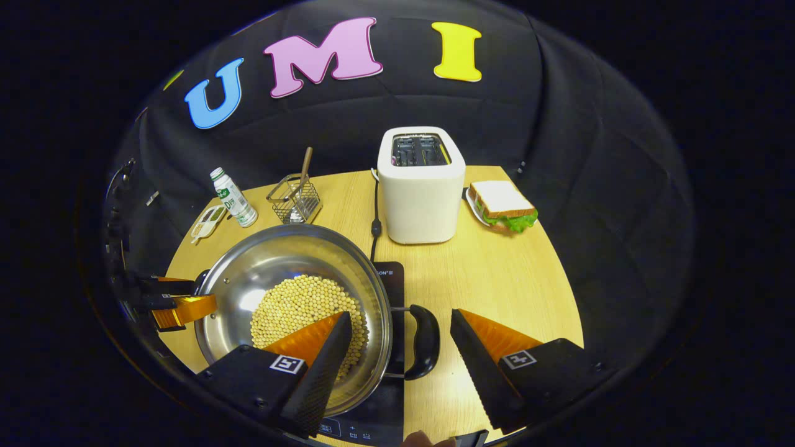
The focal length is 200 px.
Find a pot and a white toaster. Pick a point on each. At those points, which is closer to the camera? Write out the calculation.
Pot: at (290, 250), depth ≈ 23.8 cm
White toaster: at (420, 160), depth ≈ 27.4 cm
Depths: 23.8 < 27.4
Answer: pot
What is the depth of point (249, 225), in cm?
45.7
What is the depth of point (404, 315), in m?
0.225
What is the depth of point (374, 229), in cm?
37.5
